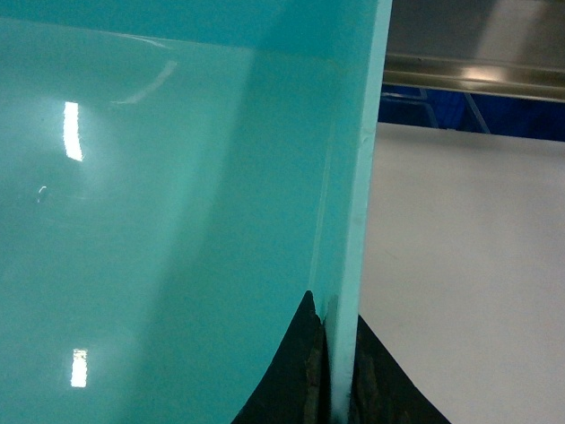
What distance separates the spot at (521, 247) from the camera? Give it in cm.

38.0 centimeters

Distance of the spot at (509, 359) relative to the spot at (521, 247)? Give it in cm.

12.8 centimeters

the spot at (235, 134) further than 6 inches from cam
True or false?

true

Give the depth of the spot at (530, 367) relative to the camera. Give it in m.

0.307 meters

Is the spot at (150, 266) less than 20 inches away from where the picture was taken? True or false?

true

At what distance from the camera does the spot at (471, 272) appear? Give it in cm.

36.0 centimeters

